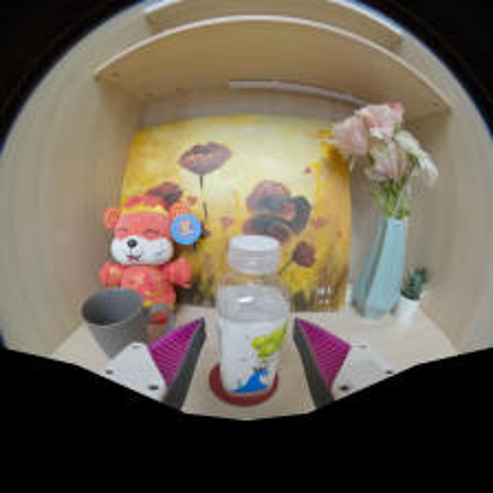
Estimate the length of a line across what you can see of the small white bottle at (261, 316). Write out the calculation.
Physical span: about 5.3 cm
Edge pixels: (218, 316), (287, 316)
Apparent span = 287 - 218 = 69 px
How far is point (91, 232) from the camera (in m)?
0.29
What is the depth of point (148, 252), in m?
0.27
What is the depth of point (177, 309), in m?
0.36
